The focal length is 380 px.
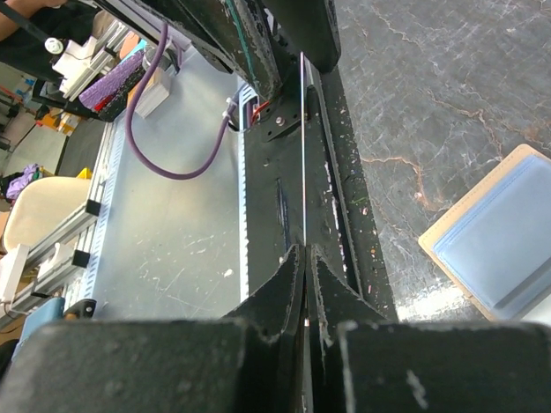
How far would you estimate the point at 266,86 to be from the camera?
46.3 cm

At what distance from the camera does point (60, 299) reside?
63.4 cm

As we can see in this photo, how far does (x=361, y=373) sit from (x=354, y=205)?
1.075ft

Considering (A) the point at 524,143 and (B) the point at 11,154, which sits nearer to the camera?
(A) the point at 524,143

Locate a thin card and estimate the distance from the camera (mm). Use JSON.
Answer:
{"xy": [302, 127], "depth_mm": 432}

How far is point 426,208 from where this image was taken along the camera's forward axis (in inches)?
11.59

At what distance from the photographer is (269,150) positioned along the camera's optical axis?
0.46 m

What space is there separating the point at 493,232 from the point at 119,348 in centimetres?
26.0

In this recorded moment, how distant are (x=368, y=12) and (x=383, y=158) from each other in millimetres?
214

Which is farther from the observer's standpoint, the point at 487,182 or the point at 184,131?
the point at 184,131

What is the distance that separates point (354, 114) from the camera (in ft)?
1.29

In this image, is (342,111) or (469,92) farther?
(342,111)

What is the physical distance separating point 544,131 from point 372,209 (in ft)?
0.47

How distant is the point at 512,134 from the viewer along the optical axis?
26.8cm

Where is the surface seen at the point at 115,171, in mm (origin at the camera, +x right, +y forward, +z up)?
(-316, 790, 71)

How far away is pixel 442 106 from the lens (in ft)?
1.05

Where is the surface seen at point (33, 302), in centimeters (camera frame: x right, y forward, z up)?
(-46.9, 78.0, -18.7)

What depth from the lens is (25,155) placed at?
16.008ft
